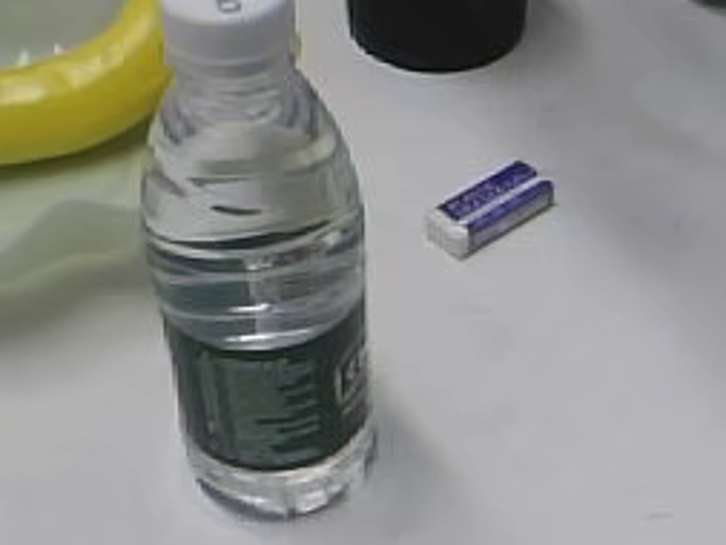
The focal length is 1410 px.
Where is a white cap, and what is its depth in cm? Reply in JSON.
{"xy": [225, 1], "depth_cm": 32.3}
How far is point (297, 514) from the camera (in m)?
0.43
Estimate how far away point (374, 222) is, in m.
0.53
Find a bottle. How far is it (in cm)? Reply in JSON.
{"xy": [251, 210], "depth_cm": 35.3}
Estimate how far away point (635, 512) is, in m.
0.44
